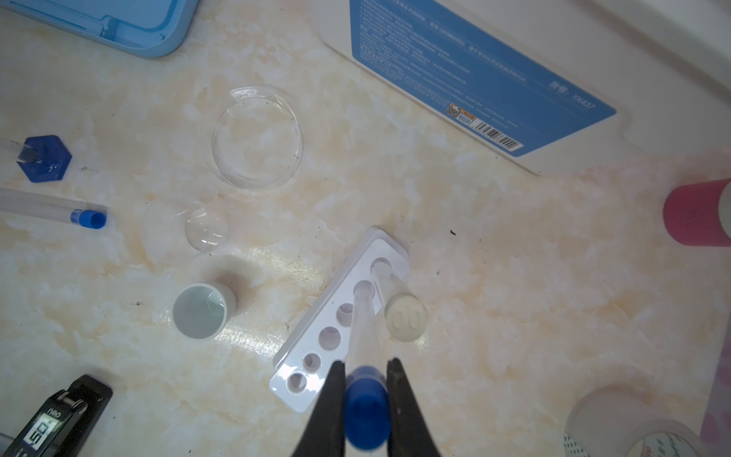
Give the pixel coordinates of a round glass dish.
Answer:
(257, 136)

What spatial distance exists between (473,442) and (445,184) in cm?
24.2

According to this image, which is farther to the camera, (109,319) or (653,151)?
(109,319)

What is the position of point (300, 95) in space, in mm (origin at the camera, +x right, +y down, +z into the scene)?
(-63, -125, 255)

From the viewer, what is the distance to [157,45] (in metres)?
0.233

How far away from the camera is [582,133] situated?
17.7cm

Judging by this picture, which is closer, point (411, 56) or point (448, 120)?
point (411, 56)

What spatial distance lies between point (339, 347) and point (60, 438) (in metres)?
0.236

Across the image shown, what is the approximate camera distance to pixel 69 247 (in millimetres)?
239

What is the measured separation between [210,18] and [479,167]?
0.993 feet

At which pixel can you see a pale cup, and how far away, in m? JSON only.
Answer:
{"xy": [204, 312], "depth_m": 0.230}

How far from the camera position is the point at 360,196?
256 mm

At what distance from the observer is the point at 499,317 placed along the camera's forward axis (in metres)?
0.260

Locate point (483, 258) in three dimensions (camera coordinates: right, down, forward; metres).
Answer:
(0.122, 0.028, 0.261)

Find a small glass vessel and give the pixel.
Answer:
(206, 230)

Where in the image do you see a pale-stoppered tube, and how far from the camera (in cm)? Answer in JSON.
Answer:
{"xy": [406, 322], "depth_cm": 9.1}

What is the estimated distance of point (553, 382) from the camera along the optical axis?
0.261 meters

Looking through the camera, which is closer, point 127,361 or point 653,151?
point 653,151

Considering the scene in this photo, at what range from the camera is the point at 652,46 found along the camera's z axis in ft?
0.357

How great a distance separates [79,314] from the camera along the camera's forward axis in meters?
0.238

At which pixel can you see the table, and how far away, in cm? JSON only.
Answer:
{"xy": [494, 277], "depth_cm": 26.1}

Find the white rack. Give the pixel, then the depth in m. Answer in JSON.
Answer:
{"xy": [318, 322], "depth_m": 0.202}

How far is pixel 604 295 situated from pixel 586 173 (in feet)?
0.397
